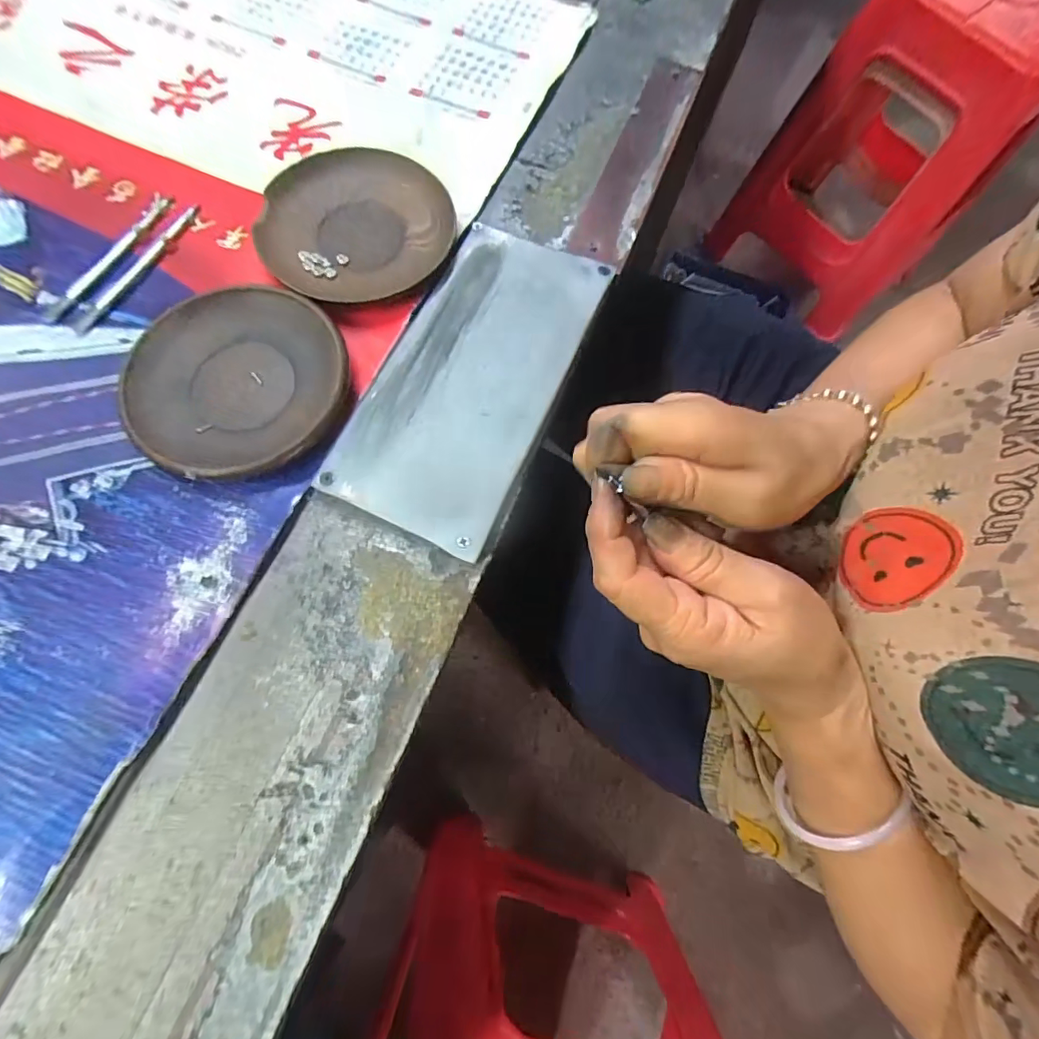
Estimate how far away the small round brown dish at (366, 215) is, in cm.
30.8
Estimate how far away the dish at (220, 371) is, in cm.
27.0
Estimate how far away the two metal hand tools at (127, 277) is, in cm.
29.7
